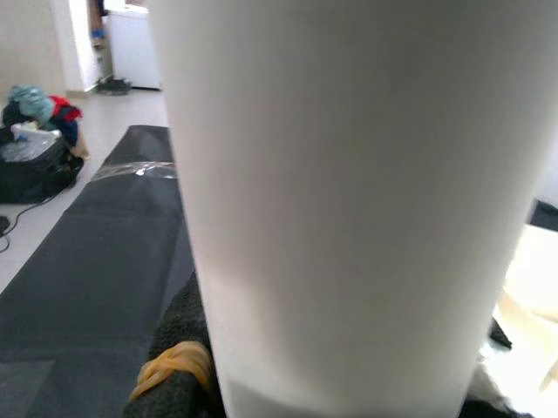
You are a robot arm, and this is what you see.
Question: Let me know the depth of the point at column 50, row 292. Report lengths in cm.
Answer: About 35.0 cm

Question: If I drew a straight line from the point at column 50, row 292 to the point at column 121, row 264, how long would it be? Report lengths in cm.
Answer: About 7.2 cm

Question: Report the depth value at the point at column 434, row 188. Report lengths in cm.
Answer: About 4.9 cm

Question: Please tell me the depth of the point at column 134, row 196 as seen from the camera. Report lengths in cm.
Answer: About 52.8 cm

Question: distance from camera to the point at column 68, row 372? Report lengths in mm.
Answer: About 284 mm

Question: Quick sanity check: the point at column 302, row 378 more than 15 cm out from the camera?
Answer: No

